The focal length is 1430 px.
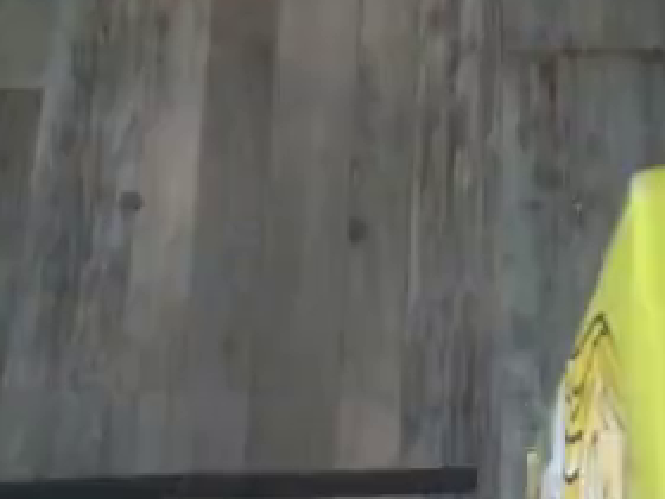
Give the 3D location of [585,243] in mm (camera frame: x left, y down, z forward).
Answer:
(-192, -5, 1079)

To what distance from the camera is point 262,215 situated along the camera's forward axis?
1120mm

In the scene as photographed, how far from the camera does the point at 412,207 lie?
1.107m

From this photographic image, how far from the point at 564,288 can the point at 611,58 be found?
202 mm

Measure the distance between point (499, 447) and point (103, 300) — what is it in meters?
0.320

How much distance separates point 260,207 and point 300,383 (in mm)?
147

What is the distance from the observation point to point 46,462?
1.066m

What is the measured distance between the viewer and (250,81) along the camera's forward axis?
3.827 ft

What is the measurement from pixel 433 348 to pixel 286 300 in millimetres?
118

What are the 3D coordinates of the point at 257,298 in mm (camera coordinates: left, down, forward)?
(56, 37, 1095)

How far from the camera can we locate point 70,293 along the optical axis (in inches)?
43.86

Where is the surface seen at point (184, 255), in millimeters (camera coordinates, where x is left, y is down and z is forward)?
(112, 5, 1115)

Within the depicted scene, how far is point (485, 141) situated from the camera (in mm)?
1122

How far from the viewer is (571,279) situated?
3.509 feet

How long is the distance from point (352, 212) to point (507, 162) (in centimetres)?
12.7

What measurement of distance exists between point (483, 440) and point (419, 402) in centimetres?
5.5

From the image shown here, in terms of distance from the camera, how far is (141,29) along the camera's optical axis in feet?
3.927

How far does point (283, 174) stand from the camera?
1.131 m
